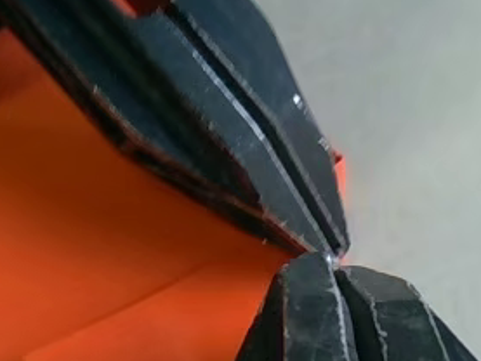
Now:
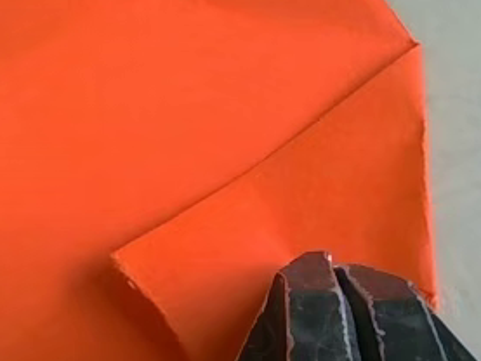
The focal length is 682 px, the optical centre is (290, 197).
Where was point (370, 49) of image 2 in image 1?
hidden
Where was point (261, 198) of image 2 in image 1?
[158, 319]
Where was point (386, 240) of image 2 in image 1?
hidden
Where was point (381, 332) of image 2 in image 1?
on the gripper
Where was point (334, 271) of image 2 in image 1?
on the gripper
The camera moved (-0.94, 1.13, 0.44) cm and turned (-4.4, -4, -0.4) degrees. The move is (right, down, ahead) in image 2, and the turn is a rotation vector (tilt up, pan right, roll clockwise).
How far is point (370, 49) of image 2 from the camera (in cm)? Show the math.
Match in image 1: hidden, so can't triangulate
Estimated depth: about 13.0 cm
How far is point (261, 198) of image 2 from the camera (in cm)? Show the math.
Match in image 1: (158, 319)
Lens distortion: small
With the camera's turn undone = (158, 319) rotated by (4.4, 4, 0.4) degrees = (207, 264)
Shift in y = 264 - 198 = 66 px
Pixels from centre = 264 - 197 = 67 px
Depth = (focal length * move down - pixels from centre * move ahead) / shift = (682 * 1.13 - 67 * 0.44) / 66 = (770.66 - 29.48) / 66 = 741.18 / 66 = 11.2 cm
